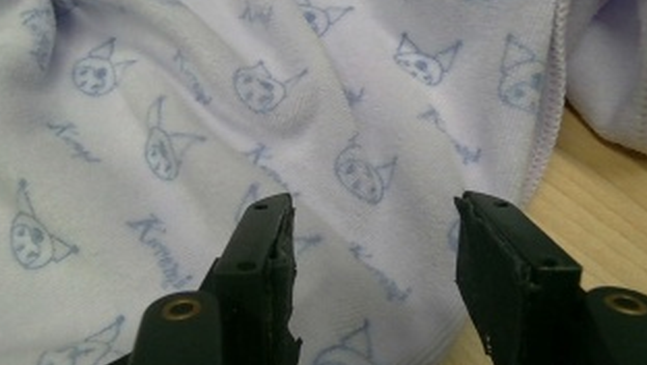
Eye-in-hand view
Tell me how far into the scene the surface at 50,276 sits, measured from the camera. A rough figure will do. 16cm
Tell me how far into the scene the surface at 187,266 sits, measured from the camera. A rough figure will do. 16cm
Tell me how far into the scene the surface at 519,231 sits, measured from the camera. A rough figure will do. 8cm
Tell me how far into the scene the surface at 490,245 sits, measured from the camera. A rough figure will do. 8cm
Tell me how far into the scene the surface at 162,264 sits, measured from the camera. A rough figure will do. 16cm
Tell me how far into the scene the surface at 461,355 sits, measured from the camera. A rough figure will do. 12cm
